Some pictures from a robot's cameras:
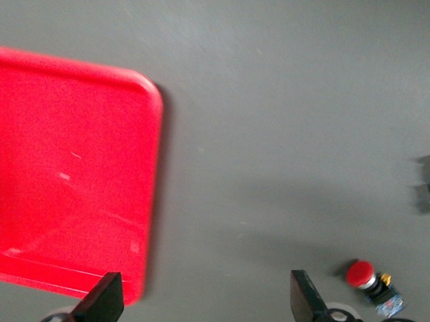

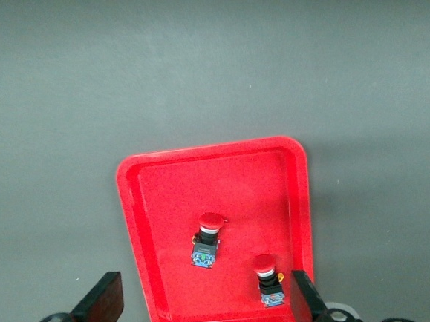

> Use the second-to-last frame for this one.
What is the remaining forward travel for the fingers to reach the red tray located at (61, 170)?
approximately 250 mm
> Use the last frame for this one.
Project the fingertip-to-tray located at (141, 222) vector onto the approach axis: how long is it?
approximately 269 mm
